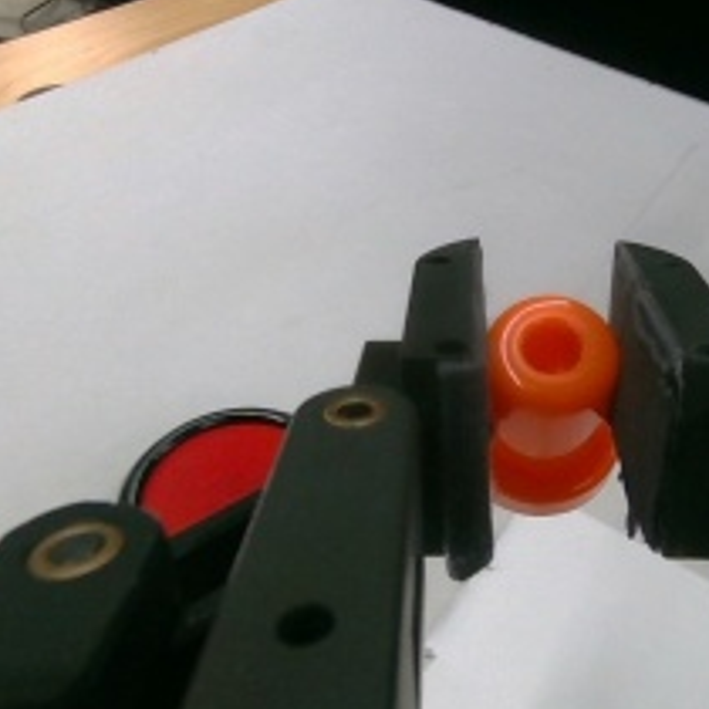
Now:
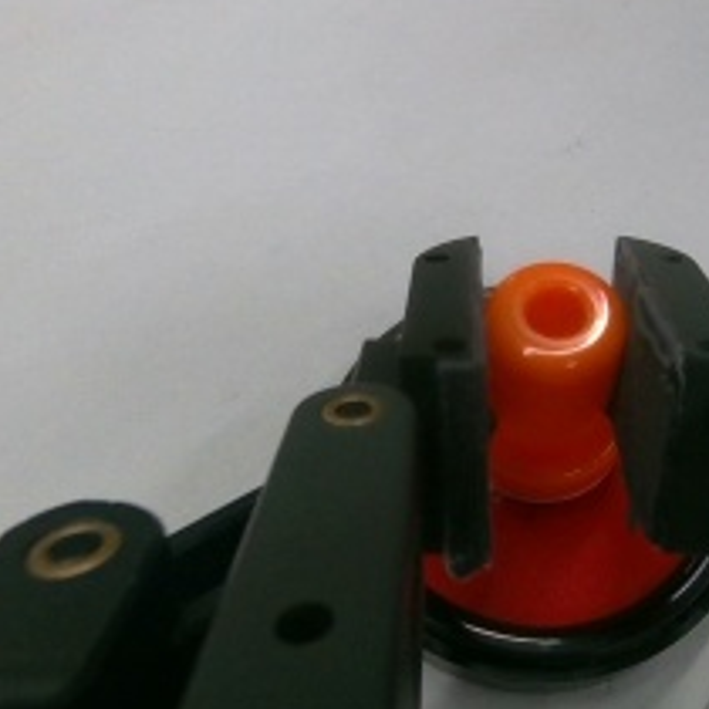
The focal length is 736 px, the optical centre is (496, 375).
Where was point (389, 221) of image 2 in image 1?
[169, 377]
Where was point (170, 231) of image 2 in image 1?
[25, 390]
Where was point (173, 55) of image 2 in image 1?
[25, 275]
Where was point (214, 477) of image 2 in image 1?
hidden
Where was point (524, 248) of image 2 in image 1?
[253, 389]
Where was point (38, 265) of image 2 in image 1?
out of view
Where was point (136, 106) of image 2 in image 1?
out of view
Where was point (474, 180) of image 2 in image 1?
[225, 350]
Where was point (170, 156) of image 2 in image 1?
[24, 343]
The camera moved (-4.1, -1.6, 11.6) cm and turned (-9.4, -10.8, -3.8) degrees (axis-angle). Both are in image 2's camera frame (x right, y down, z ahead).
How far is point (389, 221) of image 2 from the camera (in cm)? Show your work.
Match in image 1: (169, 377)
Lens distortion: small
Corrected for the turn = (169, 377) rotated by (9.4, 10.8, 3.8) degrees = (325, 242)
Shift in x = 325 - 389 = -64 px
Pixels from centre = 325 - 496 = -171 px
Depth = (focal length × move right - pixels from centre × move ahead) / shift = (736 × (-4.1) - (-171) × 11.6) / (-64) = (-3017.6 - (-1983.6)) / (-64) = -1034 / (-64) = 16.2 cm
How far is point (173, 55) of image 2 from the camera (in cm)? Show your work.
Match in image 1: (25, 275)
Lens distortion: small
Corrected for the turn = (25, 275) rotated by (9.4, 10.8, 3.8) degrees = (199, 138)
Shift in y = 138 - 55 = 83 px
Pixels from centre = 138 - 375 = -237 px
Depth = (focal length × move down - pixels from centre × move ahead) / shift = (736 × (-1.6) - (-237) × 11.6) / 83 = (-1177.6 - (-2749.2)) / 83 = 1571.6 / 83 = 18.9 cm
